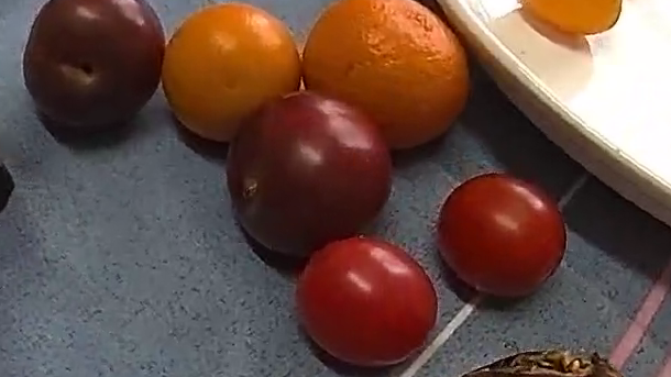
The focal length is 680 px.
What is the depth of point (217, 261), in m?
0.162
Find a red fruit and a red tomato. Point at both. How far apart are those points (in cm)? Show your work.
Red fruit: at (308, 167), depth: about 14.6 cm
Red tomato: at (504, 231), depth: about 15.2 cm
Gap across the image: about 4.7 cm
Depth gap = 15.2 - 14.6 = 0.6 cm
Distance = sqrt(gap across the image^2 + depth gap^2) = sqrt(4.7^2 + 0.6^2) = 4.7 cm
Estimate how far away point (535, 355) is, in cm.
12.9
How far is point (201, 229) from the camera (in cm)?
16.7
